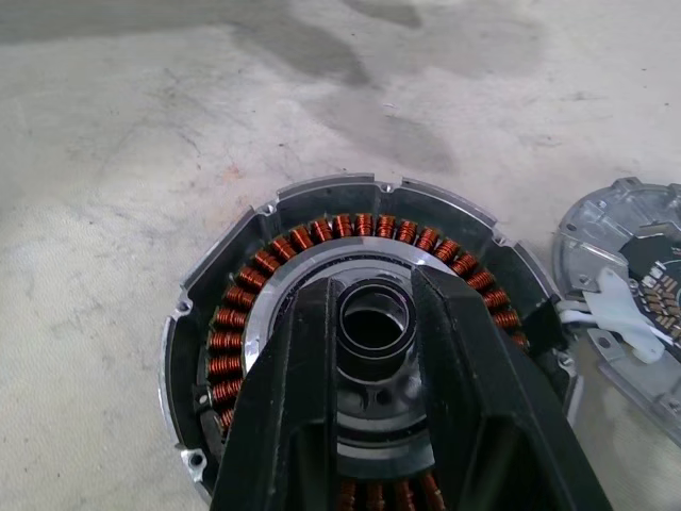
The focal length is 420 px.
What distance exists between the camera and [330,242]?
0.366ft

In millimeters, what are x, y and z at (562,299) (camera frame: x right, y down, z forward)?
(54, 10, 99)

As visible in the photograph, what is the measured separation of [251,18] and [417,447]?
0.627 feet

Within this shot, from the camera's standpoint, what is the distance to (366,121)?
160 mm

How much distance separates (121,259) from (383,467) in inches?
3.62

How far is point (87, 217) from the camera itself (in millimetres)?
130

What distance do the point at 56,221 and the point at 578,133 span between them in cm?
18.8

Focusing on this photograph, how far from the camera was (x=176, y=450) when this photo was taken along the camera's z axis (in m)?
0.094

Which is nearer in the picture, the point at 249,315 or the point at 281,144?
the point at 249,315

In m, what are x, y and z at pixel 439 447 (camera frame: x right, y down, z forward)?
(0.018, 0.033, 0.071)

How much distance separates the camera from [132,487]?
0.297 ft

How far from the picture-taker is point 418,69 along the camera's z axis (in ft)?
0.584

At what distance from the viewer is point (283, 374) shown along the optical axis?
6.5 centimetres

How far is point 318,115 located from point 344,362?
0.340 feet

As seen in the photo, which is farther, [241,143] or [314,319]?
[241,143]

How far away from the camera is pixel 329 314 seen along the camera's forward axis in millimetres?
79

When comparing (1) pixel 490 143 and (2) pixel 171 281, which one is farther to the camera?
(1) pixel 490 143

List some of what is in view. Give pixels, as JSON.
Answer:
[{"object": "small dark ring", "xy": [375, 339]}]
